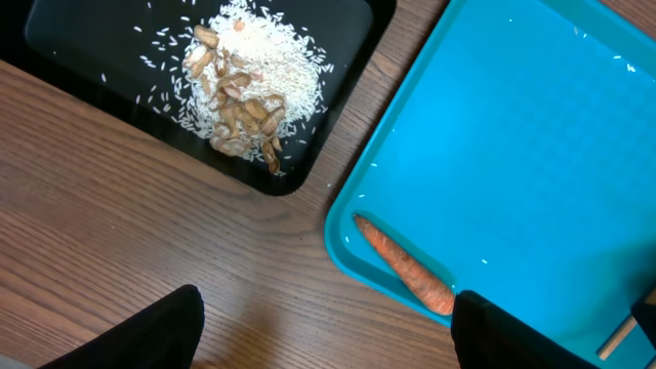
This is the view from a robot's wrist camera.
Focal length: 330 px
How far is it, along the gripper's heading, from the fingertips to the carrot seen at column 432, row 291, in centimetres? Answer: 15.4 cm.
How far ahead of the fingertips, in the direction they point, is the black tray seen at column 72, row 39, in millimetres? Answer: 224 mm.
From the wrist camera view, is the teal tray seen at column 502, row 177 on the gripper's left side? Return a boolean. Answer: False
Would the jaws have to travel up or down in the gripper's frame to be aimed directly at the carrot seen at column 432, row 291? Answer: Down.
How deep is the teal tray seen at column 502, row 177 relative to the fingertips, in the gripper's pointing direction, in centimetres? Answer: 20.6 cm.
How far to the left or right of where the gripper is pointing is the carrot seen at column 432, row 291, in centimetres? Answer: 9.2 cm to the right.
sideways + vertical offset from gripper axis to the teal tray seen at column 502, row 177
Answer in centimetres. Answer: 16.0 cm to the right / 5.6 cm down.
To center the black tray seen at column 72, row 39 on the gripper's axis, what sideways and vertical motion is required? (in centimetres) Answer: 21.1 cm to the left / 6.1 cm up.
